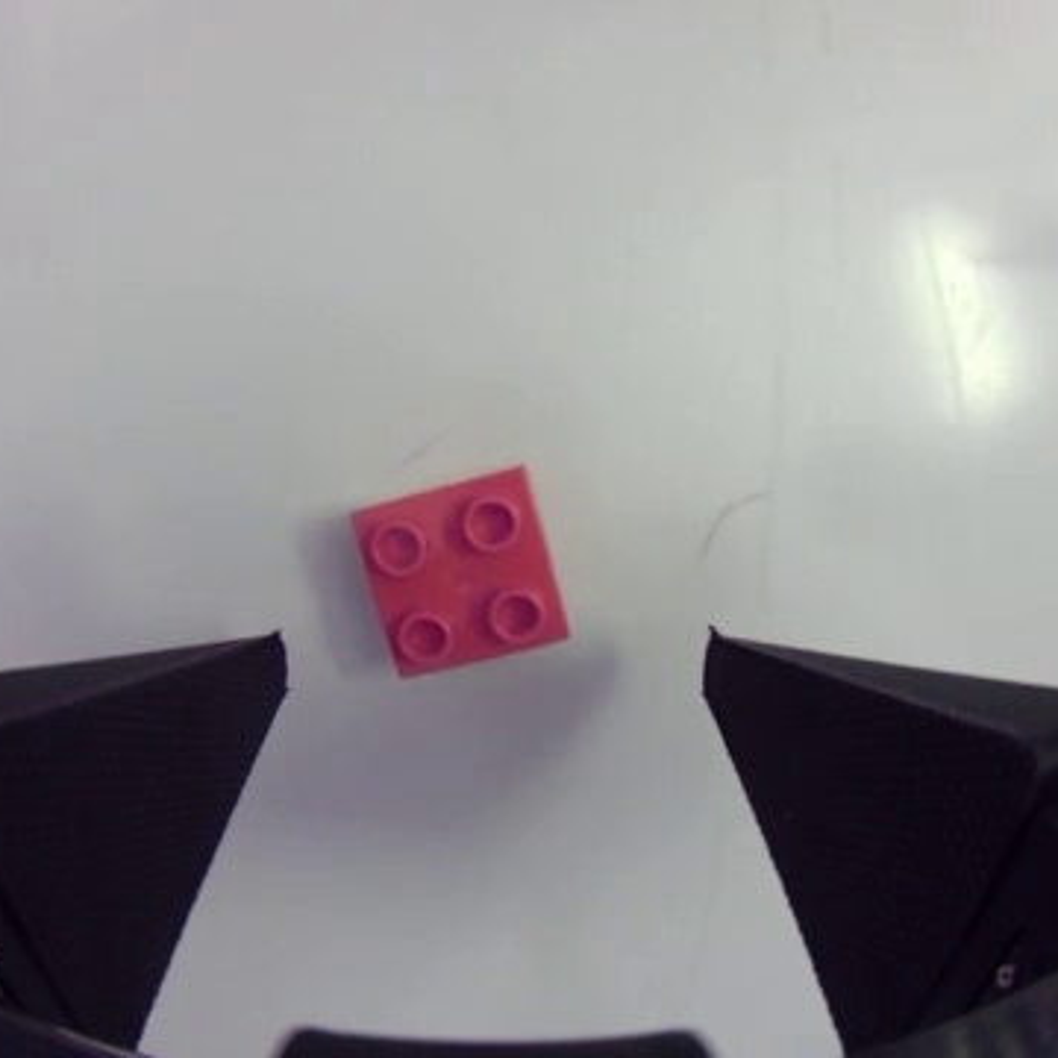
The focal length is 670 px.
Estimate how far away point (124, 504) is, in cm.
13.7
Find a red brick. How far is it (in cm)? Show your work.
Pixel: (459, 574)
Opposite edges: (372, 598), (548, 550)
Size in the image = √((548 − 372)² + (598 − 550)²) = 182 px
True size ≈ 3.3 cm
Depth = focal length × true size ÷ size in the image = 670 × 3.3 ÷ 182 = 12.1 cm
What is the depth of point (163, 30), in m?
0.130
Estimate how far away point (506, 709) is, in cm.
13.5
